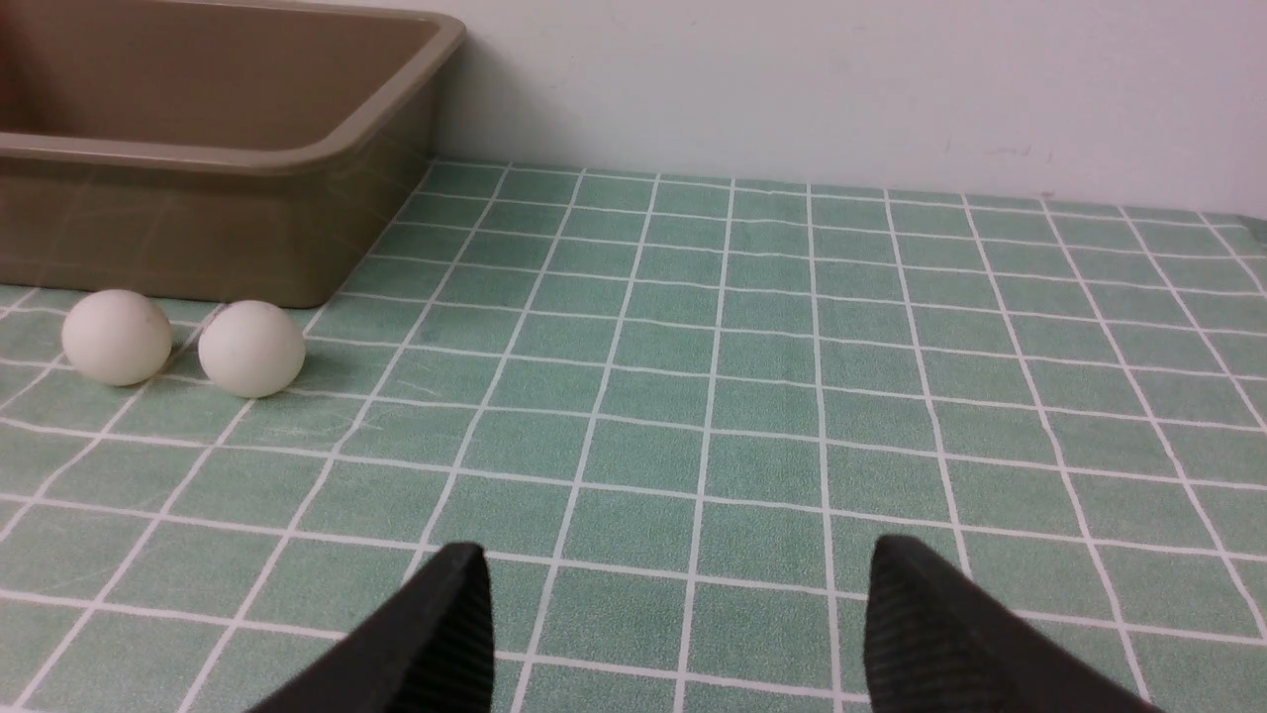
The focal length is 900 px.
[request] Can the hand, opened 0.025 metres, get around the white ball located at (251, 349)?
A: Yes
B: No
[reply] B: No
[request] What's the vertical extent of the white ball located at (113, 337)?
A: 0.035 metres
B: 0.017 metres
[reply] A: 0.035 metres
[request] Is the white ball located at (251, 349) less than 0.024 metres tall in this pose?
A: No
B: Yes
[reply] A: No
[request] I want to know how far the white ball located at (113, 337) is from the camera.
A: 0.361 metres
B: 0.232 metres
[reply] A: 0.361 metres
